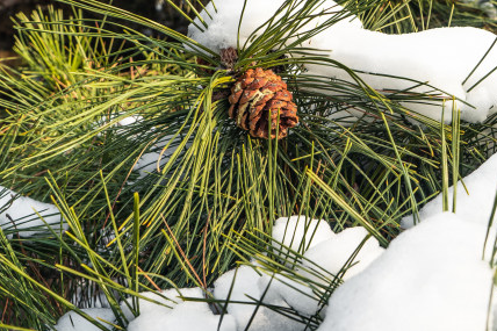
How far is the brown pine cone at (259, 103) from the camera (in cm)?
52.9
